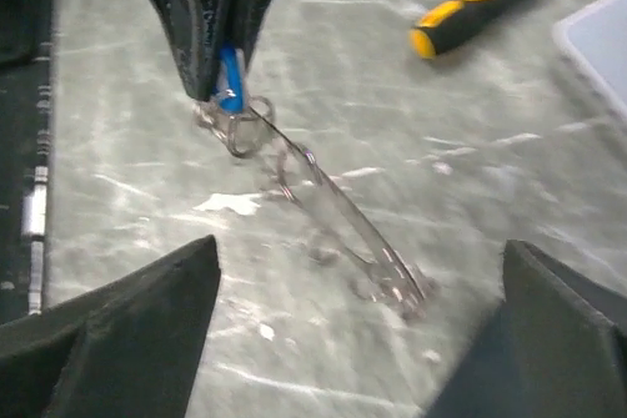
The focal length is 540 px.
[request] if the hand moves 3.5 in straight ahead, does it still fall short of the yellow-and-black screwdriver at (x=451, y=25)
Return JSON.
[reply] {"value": true}
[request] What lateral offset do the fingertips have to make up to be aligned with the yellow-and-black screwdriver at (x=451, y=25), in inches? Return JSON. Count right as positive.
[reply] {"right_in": 1.9}
